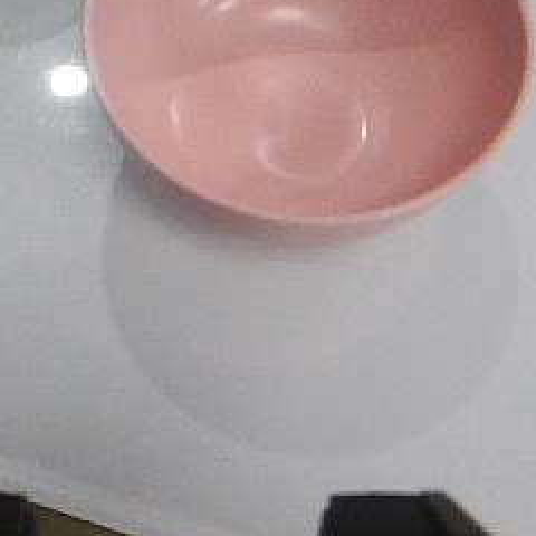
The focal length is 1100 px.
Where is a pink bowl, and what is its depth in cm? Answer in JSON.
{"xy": [307, 36], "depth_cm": 37.8}
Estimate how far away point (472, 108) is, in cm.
33.5
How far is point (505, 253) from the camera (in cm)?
36.7
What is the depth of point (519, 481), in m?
0.34
